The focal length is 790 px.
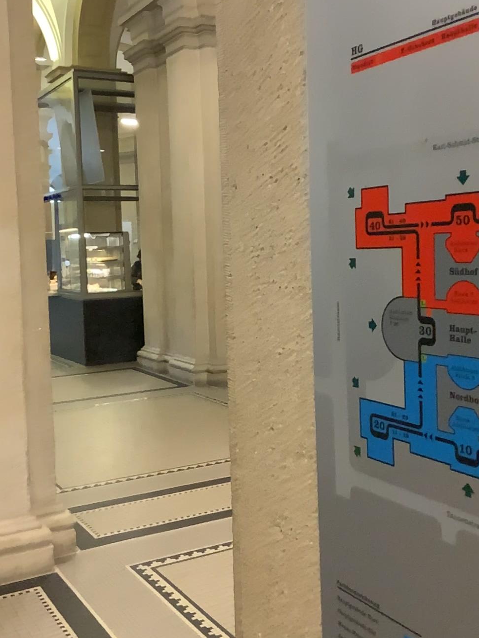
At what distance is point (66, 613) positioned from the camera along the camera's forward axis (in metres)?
3.56

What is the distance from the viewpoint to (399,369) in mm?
680

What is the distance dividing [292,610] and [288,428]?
0.67 ft

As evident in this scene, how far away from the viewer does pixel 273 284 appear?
87cm

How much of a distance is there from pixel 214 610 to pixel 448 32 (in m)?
3.41

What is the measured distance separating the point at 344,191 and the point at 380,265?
3.3 inches

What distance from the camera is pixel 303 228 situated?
2.63 ft

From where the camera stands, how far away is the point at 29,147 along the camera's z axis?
13.6 feet

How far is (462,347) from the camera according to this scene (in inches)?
24.2

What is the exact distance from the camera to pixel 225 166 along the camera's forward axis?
93 centimetres

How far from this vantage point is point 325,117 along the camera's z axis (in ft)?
2.44

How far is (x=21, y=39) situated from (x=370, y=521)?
12.6ft

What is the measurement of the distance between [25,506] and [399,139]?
3.84m

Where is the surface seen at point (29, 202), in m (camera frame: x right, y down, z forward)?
(-1.12, -0.62, 4.19)

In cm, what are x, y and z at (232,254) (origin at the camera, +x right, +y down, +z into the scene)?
(-1, -8, 93)

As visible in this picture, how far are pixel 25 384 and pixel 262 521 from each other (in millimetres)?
3458

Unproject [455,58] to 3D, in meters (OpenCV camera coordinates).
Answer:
(0.16, -0.20, 0.59)

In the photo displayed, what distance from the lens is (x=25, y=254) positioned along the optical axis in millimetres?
4171
